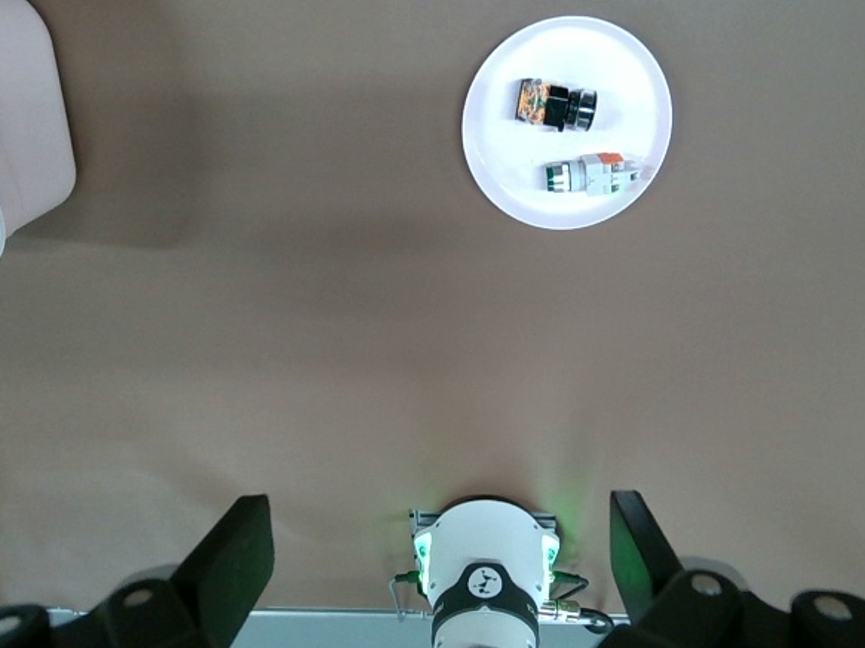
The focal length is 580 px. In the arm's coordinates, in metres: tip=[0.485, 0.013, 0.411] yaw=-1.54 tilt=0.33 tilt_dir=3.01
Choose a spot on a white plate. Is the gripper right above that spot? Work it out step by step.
White plate: at (574, 51)
Spot straight below the gripper: (484, 170)
Error right in the picture ~ 0.077 m
Error up in the picture ~ 0.102 m
Picture right, in the arm's axes = (cos(yaw), sin(yaw)) = (cos(-1.54), sin(-1.54)) = (0.031, -1.000)
Picture up, in the arm's axes = (-sin(yaw), cos(yaw)) = (1.000, 0.031)
Move = error right * picture right + error up * picture up = 0.077 * (0.031, -1.000) + 0.102 * (1.000, 0.031) = (0.104, -0.074) m
New position = tip + move = (0.485, 0.013) + (0.104, -0.074) = (0.589, -0.061) m
Distance to move = sqrt(0.104**2 + (-0.074)**2) = 0.128 m
Lined up (within 0.02 m)? 0.128 >= 0.02, so no
